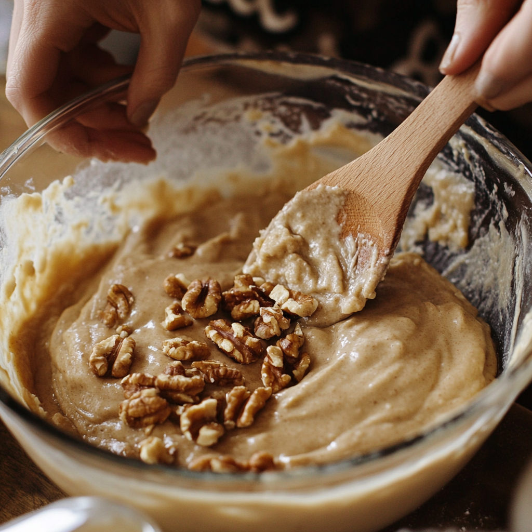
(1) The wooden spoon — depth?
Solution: 16.8 in
